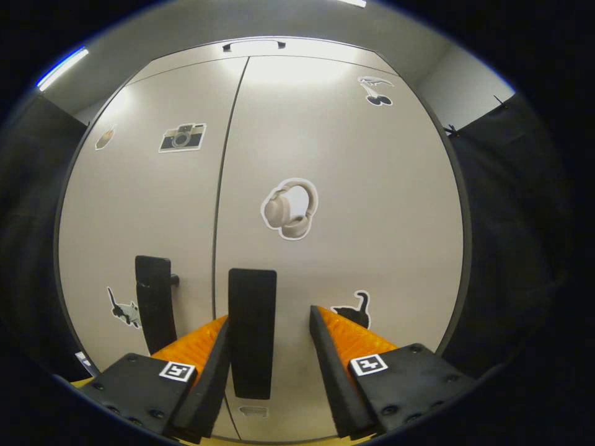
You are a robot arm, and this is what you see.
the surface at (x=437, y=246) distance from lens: 165 mm
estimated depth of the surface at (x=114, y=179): 150 mm
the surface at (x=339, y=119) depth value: 186 mm
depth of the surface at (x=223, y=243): 154 mm
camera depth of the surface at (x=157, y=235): 149 mm
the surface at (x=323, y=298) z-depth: 152 mm
